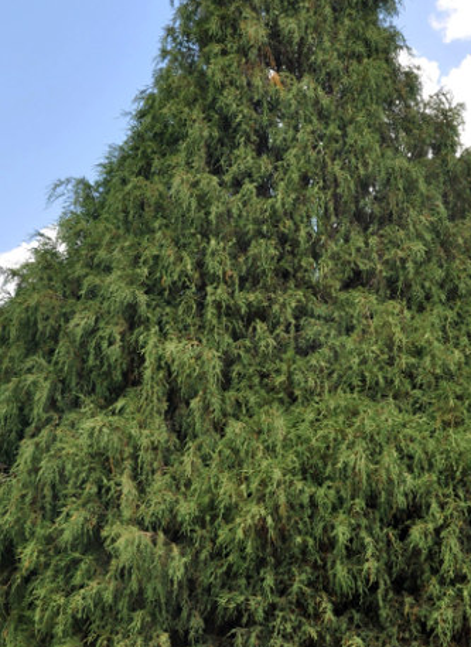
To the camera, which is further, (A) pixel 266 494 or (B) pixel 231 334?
(B) pixel 231 334

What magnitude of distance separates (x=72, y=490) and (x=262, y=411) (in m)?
1.66

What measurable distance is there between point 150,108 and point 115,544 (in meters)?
4.60

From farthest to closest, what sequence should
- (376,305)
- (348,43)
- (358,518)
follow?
(348,43) → (376,305) → (358,518)

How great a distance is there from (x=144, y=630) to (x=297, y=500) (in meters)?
1.49

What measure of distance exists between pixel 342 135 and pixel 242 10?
174 centimetres

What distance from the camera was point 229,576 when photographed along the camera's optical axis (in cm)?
635

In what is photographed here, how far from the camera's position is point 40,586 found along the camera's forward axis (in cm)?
660

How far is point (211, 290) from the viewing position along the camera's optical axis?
7.44m

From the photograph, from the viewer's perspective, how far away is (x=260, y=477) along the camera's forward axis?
6.25 metres

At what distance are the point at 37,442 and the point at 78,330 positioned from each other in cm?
105

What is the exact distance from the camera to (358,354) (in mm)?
7095

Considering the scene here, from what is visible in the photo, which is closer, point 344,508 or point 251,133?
point 344,508

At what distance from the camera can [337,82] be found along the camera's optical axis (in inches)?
337

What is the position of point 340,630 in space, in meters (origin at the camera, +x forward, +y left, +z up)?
(6.10, -0.79, -2.33)

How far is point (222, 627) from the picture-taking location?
21.3 ft

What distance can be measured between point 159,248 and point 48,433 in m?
1.92

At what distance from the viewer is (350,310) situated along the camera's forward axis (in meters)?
7.35

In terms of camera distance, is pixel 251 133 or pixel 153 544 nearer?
pixel 153 544

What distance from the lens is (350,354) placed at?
7.14 m

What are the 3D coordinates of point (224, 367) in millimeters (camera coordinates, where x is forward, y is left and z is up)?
(7351, 96, -395)

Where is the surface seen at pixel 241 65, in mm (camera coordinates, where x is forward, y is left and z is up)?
(8519, -69, 2590)

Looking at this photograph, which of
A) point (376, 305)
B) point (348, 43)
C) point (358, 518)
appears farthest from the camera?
point (348, 43)
